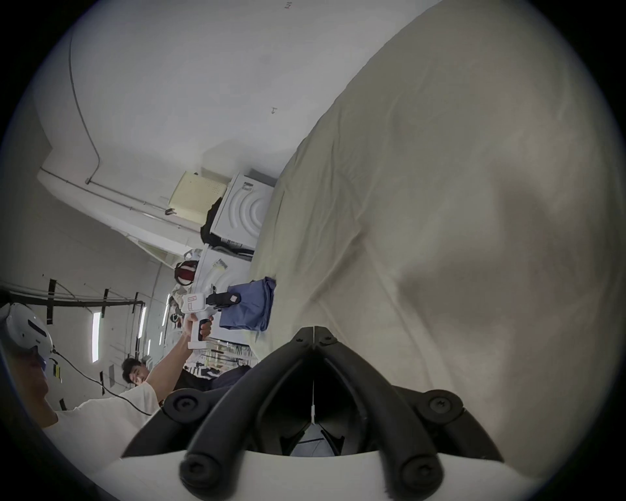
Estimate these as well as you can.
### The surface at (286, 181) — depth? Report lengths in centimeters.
93.6

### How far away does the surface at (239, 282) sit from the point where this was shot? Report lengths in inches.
45.9

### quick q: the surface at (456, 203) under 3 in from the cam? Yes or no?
no

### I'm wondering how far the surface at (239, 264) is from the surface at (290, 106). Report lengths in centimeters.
106.4

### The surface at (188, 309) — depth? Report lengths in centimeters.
49.2

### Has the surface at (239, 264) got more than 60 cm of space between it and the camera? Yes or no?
yes

